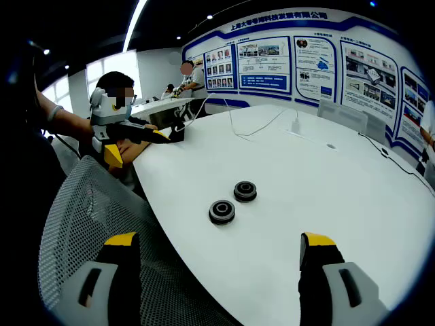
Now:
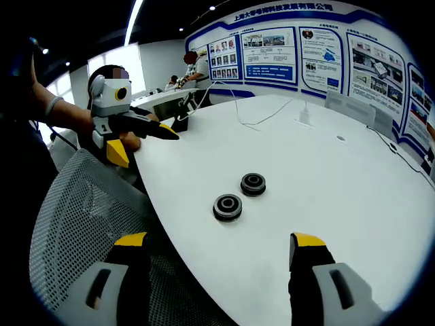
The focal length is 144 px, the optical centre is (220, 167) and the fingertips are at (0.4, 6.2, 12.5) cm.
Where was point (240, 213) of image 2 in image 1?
[234, 216]
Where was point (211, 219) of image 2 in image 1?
[207, 223]
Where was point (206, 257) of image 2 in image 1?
[203, 256]
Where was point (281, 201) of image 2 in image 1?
[272, 205]
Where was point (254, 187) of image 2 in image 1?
[246, 194]
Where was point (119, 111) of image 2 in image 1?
[116, 120]
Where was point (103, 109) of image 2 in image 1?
[102, 118]
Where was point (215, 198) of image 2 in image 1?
[211, 204]
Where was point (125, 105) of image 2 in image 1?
[122, 115]
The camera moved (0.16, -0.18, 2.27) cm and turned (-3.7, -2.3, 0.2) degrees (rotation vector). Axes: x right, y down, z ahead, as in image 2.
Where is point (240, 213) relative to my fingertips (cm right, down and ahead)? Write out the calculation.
Same point in image 1: (234, 216)
Lens distortion: small
With the camera's turn undone = (234, 216) rotated by (3.7, 2.3, -0.2) degrees = (240, 206)
Parallax in y = 206 − 213 = -7 px, too small to triangulate
Depth ≈ 20.4 cm
Right of the camera ≈ 3.1 cm
Down from the camera ≈ 6.7 cm
Offset = (right, down, depth) − fingertips = (3.1, 6.7, 20.4) − (0.4, 6.2, 12.5) = (2.7, 0.5, 7.9) cm
Between the fingers? no
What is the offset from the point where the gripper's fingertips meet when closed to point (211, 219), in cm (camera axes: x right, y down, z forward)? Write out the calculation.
Same point in image 1: (207, 223)
Lens distortion: small
With the camera's turn undone = (207, 223) rotated by (3.7, 2.3, -0.2) degrees = (213, 212)
Parallax in y = 212 − 219 = -7 px, too small to triangulate
Depth ≈ 20.4 cm
Right of the camera ≈ -1.4 cm
Down from the camera ≈ 7.7 cm
Offset = (right, down, depth) − fingertips = (-1.4, 7.7, 20.4) − (0.4, 6.2, 12.5) = (-1.8, 1.5, 7.9) cm
Between the fingers? no
